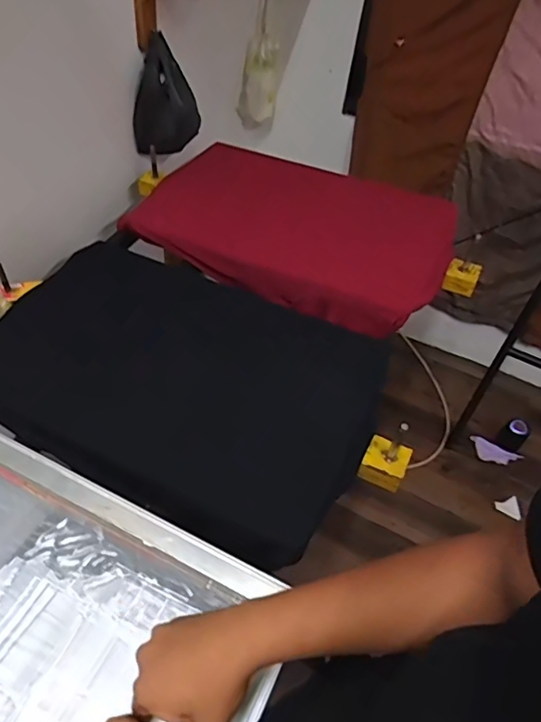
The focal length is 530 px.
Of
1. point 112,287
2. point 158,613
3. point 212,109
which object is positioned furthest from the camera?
point 212,109

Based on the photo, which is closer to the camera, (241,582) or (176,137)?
(241,582)

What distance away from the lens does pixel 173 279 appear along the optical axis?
99.6 centimetres

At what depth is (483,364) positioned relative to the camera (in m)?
2.111

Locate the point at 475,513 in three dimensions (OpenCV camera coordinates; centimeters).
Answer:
(66.6, 50.2, 177.4)

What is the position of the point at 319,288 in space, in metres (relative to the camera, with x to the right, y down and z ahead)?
(0.091, -0.137, 1.031)

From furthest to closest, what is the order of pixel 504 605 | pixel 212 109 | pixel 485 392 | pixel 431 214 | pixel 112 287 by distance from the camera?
pixel 485 392 > pixel 212 109 > pixel 431 214 > pixel 112 287 > pixel 504 605

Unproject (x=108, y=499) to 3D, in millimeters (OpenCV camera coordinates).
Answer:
(-208, 178, 656)

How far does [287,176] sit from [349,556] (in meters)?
1.056

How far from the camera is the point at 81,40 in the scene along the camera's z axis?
1049 mm

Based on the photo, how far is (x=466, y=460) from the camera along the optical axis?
1818 mm

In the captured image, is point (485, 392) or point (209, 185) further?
point (485, 392)

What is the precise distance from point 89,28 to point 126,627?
108.1 centimetres

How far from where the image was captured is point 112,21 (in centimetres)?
105.8

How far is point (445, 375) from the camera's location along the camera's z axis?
2143mm

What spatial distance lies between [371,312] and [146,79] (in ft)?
2.339

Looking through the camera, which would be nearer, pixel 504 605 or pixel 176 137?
pixel 504 605

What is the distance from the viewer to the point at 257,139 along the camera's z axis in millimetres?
1716

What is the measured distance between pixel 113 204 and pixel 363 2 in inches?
32.44

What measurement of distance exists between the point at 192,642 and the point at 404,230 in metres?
0.978

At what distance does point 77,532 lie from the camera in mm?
652

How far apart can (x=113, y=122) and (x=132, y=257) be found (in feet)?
1.223

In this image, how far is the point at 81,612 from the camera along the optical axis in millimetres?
588
